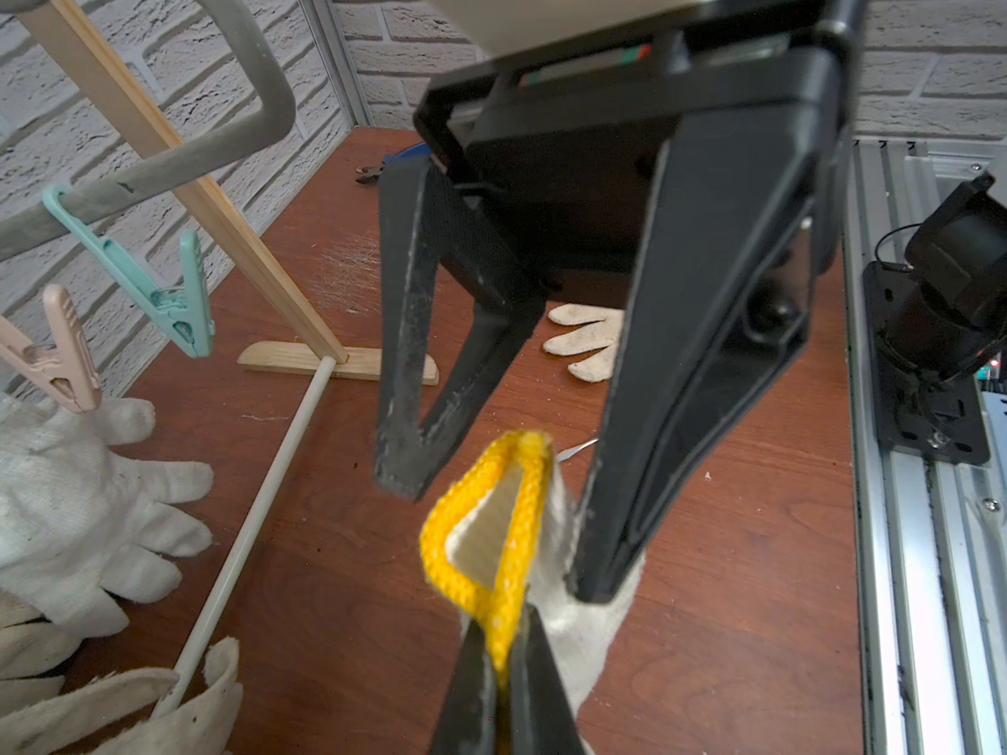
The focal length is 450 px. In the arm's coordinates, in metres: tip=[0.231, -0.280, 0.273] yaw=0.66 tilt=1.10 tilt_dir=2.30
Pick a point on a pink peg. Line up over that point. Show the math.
Pink peg: at (35, 349)
Spot straight below the gripper: (506, 622)
Offset right in the image ≈ -0.211 m
Offset up in the image ≈ 0.108 m
Image right, in the arm's axes = (cos(yaw), sin(yaw)) = (cos(0.66), sin(0.66)) = (0.790, 0.613)
Image up, in the arm's axes = (-sin(yaw), cos(yaw)) = (-0.613, 0.790)
Move = offset right × image right + offset up × image up = -0.211 × (0.790, 0.613) + 0.108 × (-0.613, 0.790) = (-0.233, -0.044) m
Goal = tip + move = (0.231, -0.280) + (-0.233, -0.044) = (-0.002, -0.324) m
Length of the move = √((-0.233)² + (-0.044)²) = 0.237 m
Lined up already (within 0.02 m)? 0.237 ≥ 0.02, so no
